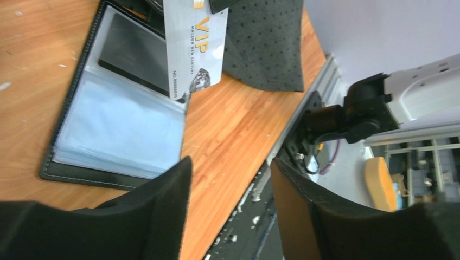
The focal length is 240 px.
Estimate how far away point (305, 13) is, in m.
0.555
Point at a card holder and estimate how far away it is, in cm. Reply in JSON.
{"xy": [119, 88], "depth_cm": 19.4}
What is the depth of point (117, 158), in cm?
18.2
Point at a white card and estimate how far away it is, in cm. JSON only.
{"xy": [195, 28], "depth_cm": 16.3}
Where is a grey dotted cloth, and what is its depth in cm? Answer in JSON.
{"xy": [262, 37], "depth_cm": 34.3}
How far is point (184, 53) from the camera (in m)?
0.169
